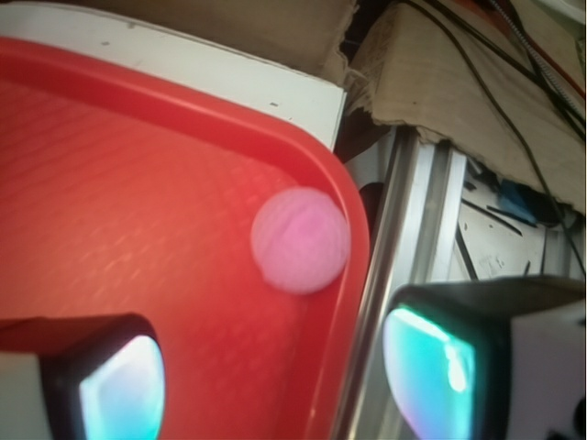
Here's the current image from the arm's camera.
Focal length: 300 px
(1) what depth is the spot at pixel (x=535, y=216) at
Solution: Depth: 18 cm.
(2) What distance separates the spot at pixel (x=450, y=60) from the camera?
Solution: The spot at pixel (x=450, y=60) sits about 16 cm away.
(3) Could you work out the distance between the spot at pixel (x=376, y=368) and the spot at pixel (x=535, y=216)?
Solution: roughly 15 cm
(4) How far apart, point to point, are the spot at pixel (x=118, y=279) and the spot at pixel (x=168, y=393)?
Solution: Around 5 cm.
